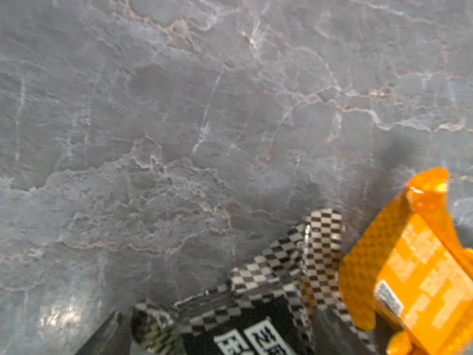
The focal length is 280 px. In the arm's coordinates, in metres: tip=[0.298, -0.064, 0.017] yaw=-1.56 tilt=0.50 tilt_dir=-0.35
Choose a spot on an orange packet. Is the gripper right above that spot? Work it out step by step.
Orange packet: pixel (437, 284)
Where the gripper would land: (220, 321)
Error right in the picture ≈ 0.080 m
Error up in the picture ≈ 0.008 m
Picture right, in the arm's axes = (cos(yaw), sin(yaw)) = (cos(-1.56), sin(-1.56)) = (0.011, -1.000)
Picture up, in the arm's axes = (-sin(yaw), cos(yaw)) = (1.000, 0.011)
Move = error right · picture right + error up · picture up = 0.080 · (0.011, -1.000) + 0.008 · (1.000, 0.011) = (0.009, -0.080) m
New position = tip + move = (0.298, -0.064) + (0.009, -0.080) = (0.307, -0.144) m
Distance to move = √(0.009² + (-0.080)²) = 0.081 m
Lined up (within 0.02 m)? 0.081 ≥ 0.02, so no
